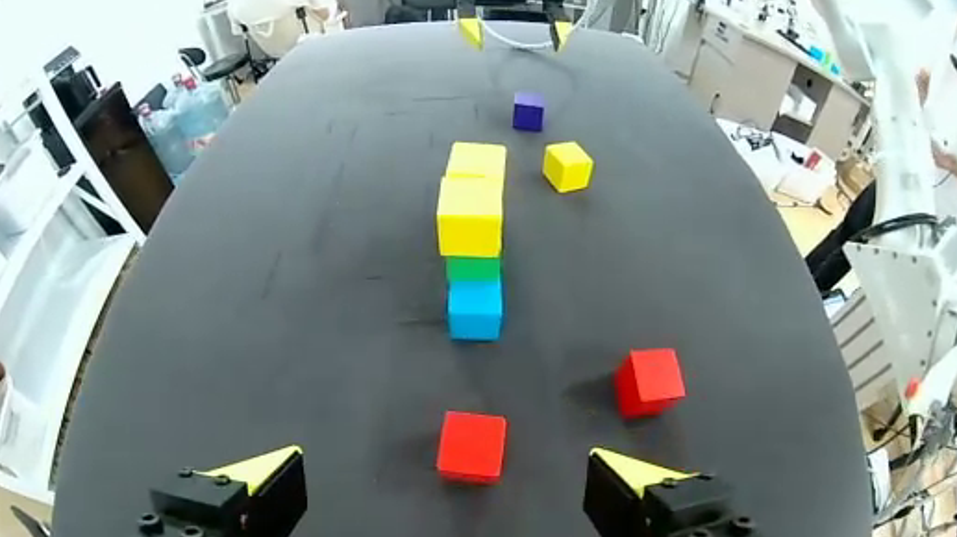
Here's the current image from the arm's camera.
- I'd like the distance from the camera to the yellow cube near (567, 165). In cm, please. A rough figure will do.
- It's about 29 cm away.
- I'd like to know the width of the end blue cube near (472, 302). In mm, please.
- 30 mm, roughly.
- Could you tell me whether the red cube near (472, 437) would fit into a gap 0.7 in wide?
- No
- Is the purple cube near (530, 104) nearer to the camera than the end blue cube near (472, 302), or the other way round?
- the end blue cube
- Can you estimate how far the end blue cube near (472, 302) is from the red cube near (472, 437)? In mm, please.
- Roughly 77 mm.
